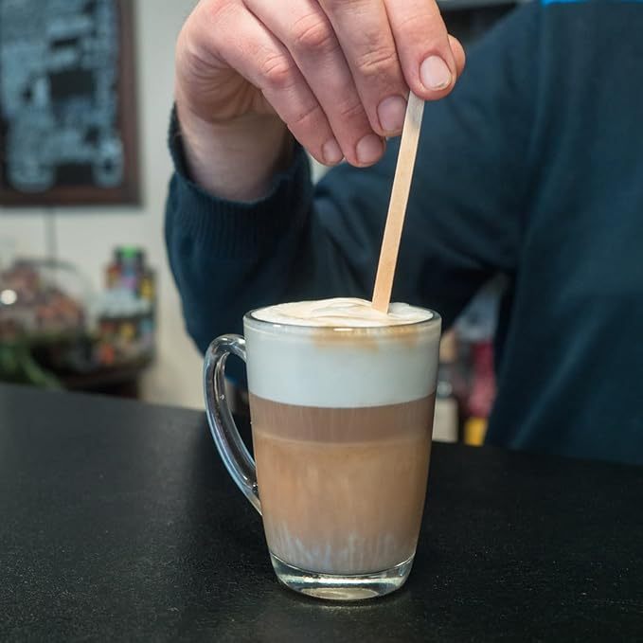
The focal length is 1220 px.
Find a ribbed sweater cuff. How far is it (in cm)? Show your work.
Position in the image: (233, 215)
Endpoints: (170, 202), (307, 209)
Span in the image = sqrt((307 - 170)^2 + (209 - 202)^2) = 137 px
Real span ≈ 7.9 cm
Distance = focal length * real span / span in the image = 1220 * 7.9 / 137 = 70.4 cm
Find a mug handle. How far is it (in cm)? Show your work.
Position in the image: (224, 417)
Endpoints: (215, 339), (258, 511)
Span in the image = sqrt((258 - 215)^2 + (511 - 339)^2) = 177 px
Real span ≈ 7.7 cm
Distance = focal length * real span / span in the image = 1220 * 7.7 / 177 = 53.1 cm
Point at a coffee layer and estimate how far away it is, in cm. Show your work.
Position in the image: (342, 483)
Endpoints: (257, 462), (423, 504)
Span in the image = sqrt((423 - 257)^2 + (504 - 462)^2) = 171 px
Real span ≈ 6.7 cm
Distance = focal length * real span / span in the image = 1220 * 6.7 / 171 = 47.8 cm
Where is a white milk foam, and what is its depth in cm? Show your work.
Position in the image: (341, 353)
Endpoints: (248, 353), (436, 355)
Span in the image = sqrt((436 - 248)^2 + (355 - 353)^2) = 188 px
Real span ≈ 7.2 cm
Distance = focal length * real span / span in the image = 1220 * 7.2 / 188 = 46.7 cm
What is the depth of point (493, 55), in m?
0.902
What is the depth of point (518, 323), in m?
0.869
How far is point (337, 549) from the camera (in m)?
0.478
